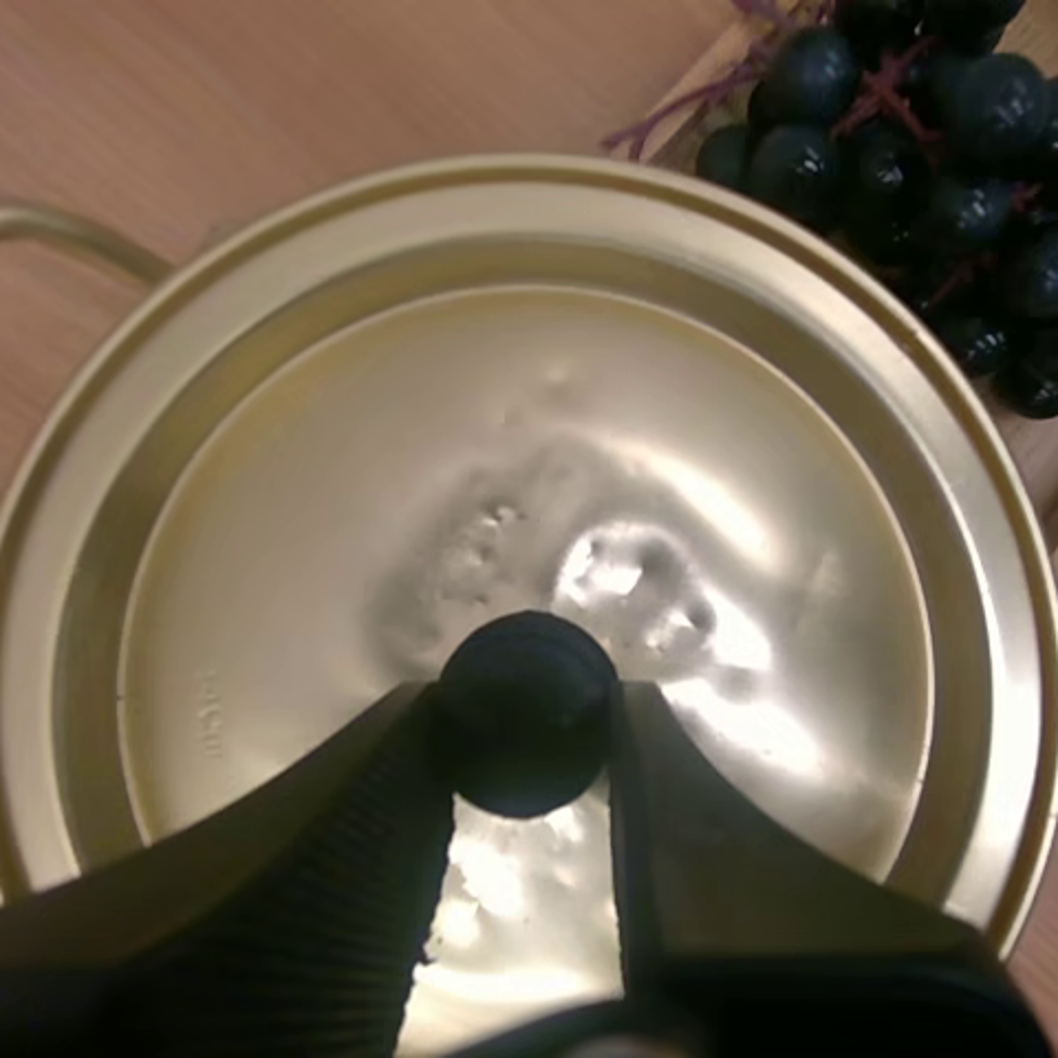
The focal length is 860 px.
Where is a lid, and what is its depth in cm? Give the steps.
Location: (461, 395)
Edge pixels: (2, 514), (1048, 566)
Span in pixels = √((1048 - 2)² + (566 - 514)²) = 1047 px
Physical span ≈ 16.4 cm
Depth = focal length × physical span / span in pixels = 860 × 16.4 / 1047 = 13.5 cm
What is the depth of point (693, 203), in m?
0.135
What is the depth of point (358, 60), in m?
0.220
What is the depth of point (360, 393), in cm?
14.2
